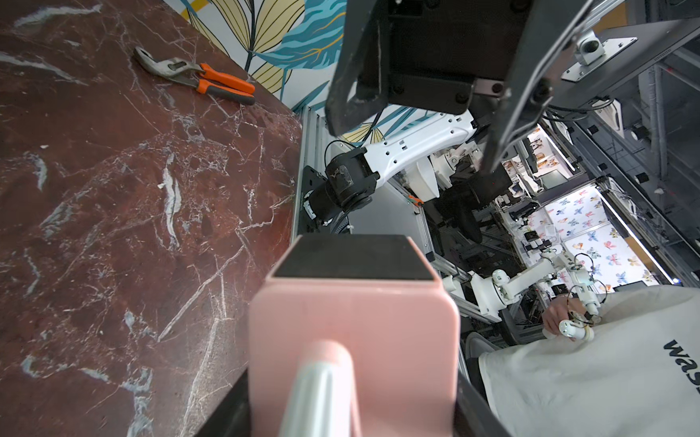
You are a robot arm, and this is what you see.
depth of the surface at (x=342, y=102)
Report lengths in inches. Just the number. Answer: 4.7
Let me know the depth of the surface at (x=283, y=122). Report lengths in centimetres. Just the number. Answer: 60.0
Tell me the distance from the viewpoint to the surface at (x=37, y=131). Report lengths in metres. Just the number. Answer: 0.262
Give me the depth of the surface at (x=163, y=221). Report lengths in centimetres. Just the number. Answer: 31.8
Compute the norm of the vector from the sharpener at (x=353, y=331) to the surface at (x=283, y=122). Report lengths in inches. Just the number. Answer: 23.7
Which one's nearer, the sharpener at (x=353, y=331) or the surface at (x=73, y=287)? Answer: sharpener at (x=353, y=331)
